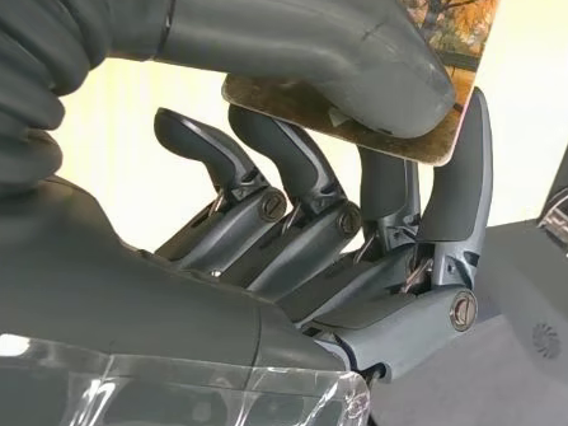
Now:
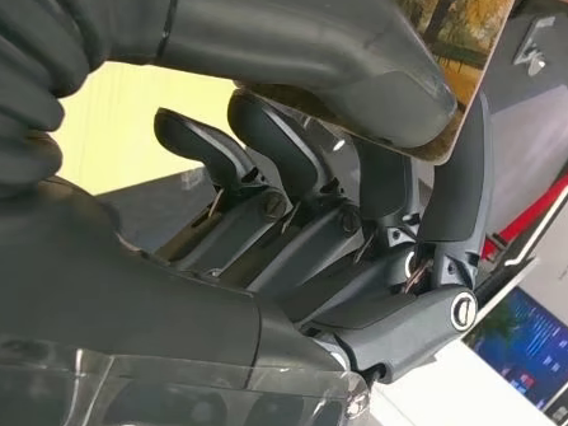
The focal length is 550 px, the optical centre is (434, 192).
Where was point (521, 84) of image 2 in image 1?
out of view
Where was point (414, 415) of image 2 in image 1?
out of view
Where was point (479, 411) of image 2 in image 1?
out of view
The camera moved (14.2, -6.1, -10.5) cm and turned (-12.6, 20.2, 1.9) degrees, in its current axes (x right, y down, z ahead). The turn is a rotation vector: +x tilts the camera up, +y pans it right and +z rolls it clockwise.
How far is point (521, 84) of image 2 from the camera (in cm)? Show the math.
Same point in image 1: out of view, so can't triangulate
Depth ≈ 394.8 cm
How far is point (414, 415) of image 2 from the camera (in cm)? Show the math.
Same point in image 1: out of view, so can't triangulate
Depth ≈ 326.9 cm
